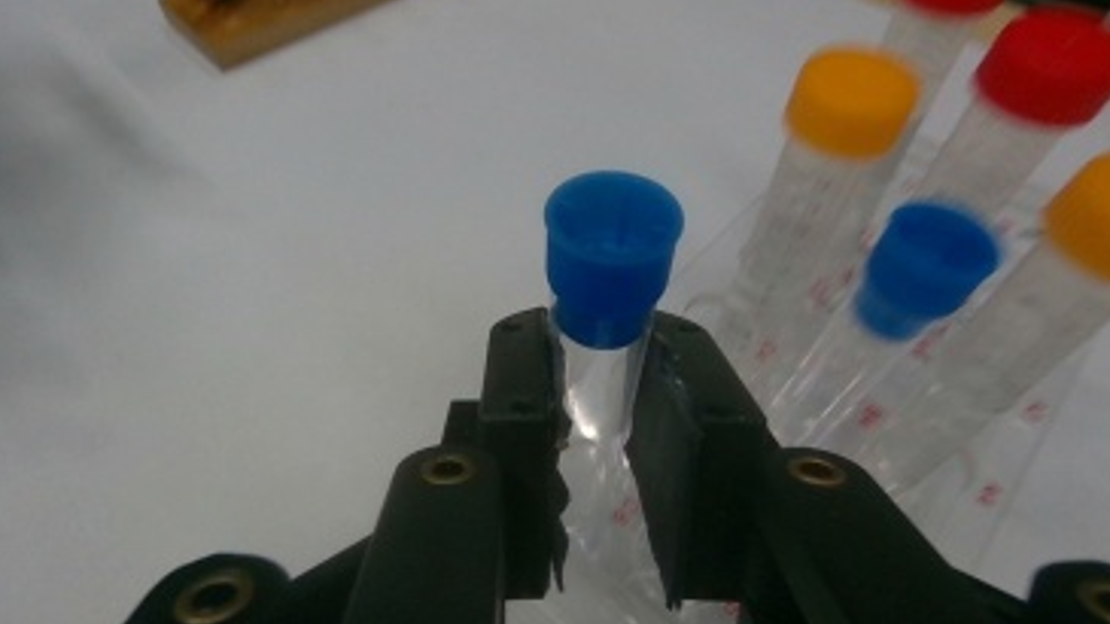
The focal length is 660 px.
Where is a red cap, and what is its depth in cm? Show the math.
Position in the image: (1053, 65)
Edges: (1002, 33), (1109, 97)
Apparent size = √((1109 - 1002)² + (97 - 33)²) = 125 px
Actual size ≈ 2.0 cm
Depth = focal length × actual size / apparent size = 660 × 2.0 / 125 = 10.6 cm
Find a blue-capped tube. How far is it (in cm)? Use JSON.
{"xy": [935, 257], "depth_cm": 9.7}
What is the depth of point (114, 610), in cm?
17.9
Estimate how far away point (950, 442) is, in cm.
13.0
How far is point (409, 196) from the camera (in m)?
0.278
